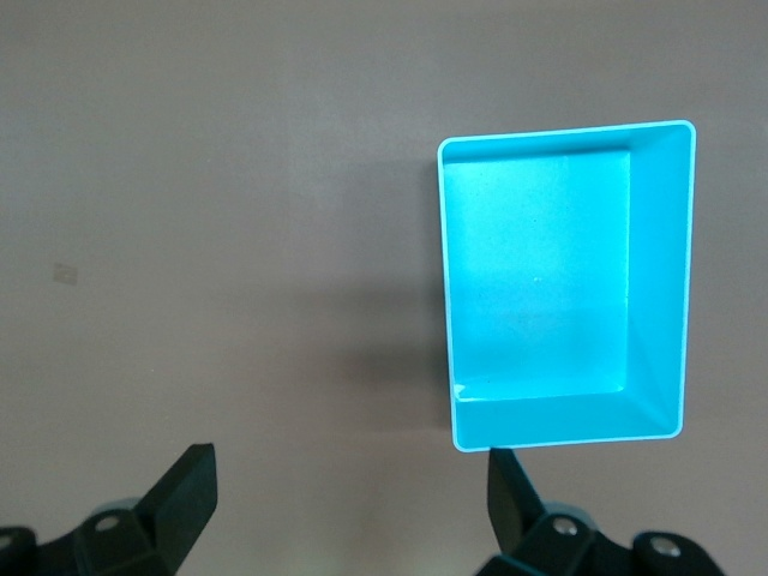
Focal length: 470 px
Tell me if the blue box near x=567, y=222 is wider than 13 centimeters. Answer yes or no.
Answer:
Yes
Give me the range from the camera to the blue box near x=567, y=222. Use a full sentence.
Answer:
The camera sees the blue box near x=567, y=222 at a depth of 54.1 centimeters.
